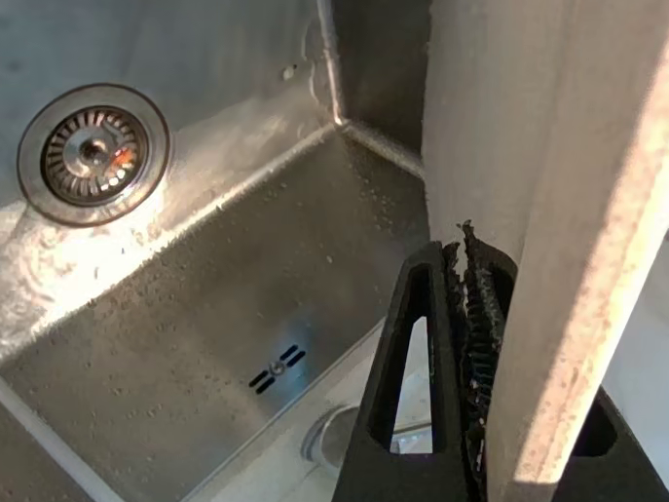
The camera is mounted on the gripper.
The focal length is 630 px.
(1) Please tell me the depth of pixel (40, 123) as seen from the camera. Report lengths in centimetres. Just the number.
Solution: 46.2
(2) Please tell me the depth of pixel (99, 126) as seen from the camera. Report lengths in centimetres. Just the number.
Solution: 49.3
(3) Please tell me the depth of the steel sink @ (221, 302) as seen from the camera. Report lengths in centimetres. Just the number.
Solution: 54.3
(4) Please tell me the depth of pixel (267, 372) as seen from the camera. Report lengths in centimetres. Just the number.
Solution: 50.1
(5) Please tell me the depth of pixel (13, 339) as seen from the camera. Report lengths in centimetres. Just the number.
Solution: 52.0
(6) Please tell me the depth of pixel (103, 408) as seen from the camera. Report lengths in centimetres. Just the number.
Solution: 49.4
